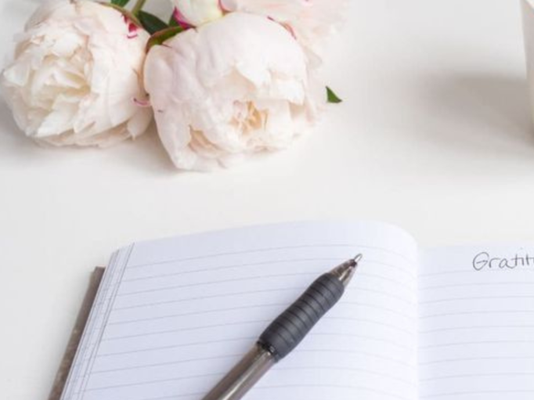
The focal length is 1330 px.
pixel (249, 207) camera range (centimeters):
57.6
the pen camera range (centimeters):
48.9
the white peony flower located at (229, 91) camera range (centimeters):
55.7
pixel (457, 278) camera range (centimeters):
52.6
pixel (45, 90) camera range (centimeters):
56.9
pixel (453, 171) camera range (centimeters):
59.0
Euclidean the pen located at (286, 331)–the white peony flower located at (229, 91) (centimeters):
11.8
